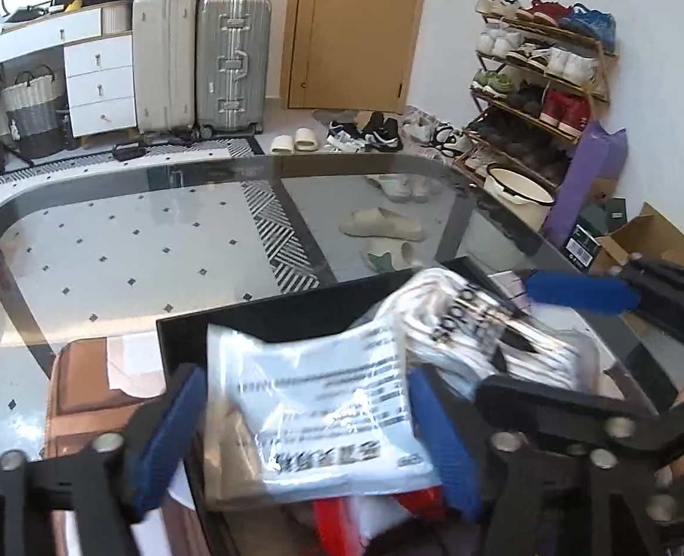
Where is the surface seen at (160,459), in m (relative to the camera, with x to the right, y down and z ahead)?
(-0.041, 0.042, 0.068)

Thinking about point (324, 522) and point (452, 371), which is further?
point (452, 371)

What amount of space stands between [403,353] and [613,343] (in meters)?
0.32

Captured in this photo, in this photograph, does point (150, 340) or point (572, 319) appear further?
point (572, 319)

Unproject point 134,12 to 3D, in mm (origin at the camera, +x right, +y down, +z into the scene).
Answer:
(-879, -1177, 1076)

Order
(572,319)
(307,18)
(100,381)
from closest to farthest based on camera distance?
1. (100,381)
2. (572,319)
3. (307,18)

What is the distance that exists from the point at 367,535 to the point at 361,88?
2596mm

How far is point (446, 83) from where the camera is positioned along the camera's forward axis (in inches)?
80.49

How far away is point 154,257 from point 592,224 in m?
1.39

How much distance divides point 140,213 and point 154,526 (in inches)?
12.08

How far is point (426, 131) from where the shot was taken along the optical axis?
1916mm

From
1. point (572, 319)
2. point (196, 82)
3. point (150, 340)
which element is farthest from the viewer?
point (196, 82)

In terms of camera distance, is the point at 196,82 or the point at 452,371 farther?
the point at 196,82

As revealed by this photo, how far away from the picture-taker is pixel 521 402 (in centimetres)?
9.9

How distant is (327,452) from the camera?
10.4 cm

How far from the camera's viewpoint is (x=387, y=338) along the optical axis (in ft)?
0.41

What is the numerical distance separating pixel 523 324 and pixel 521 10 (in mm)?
1667

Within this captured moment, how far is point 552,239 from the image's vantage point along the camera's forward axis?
51.76 inches

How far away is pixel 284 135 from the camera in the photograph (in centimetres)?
164.2

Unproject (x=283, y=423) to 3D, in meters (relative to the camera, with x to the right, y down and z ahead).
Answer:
(-0.018, 0.048, 0.112)

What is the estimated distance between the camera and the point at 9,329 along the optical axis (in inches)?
7.43

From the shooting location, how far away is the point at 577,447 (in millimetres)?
78

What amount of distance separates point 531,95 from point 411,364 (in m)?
1.71
